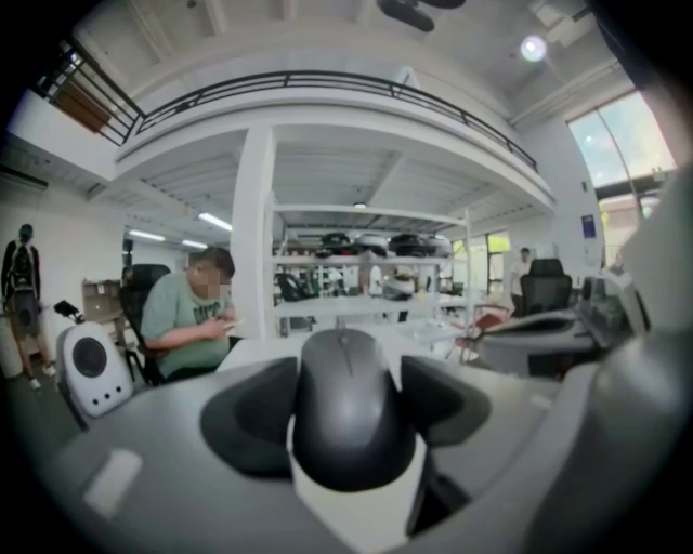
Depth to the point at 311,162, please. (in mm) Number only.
1914

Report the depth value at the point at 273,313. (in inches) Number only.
46.2

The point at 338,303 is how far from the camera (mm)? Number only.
1559

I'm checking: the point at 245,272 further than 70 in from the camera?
No.

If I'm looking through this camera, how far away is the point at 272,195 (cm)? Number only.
115.9

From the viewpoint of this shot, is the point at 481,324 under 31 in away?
No.

